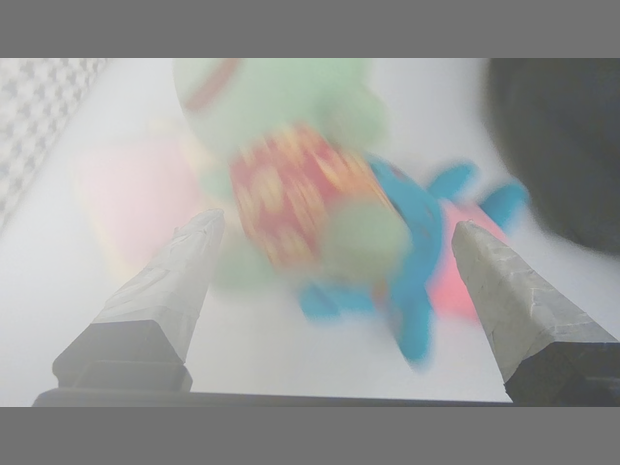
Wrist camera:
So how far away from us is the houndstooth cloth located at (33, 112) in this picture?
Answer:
Roughly 0.239 metres
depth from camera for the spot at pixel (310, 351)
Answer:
Roughly 0.244 metres
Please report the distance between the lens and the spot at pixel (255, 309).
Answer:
Roughly 0.254 metres
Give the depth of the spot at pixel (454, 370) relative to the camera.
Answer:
Roughly 0.250 metres
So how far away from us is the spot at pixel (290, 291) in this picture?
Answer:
Roughly 0.265 metres
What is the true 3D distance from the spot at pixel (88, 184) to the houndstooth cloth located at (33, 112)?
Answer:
Roughly 0.092 metres
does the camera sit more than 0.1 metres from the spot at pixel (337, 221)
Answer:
Yes
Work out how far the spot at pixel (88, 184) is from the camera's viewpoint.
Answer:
Roughly 0.206 metres
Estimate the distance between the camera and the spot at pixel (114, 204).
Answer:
Roughly 0.208 metres
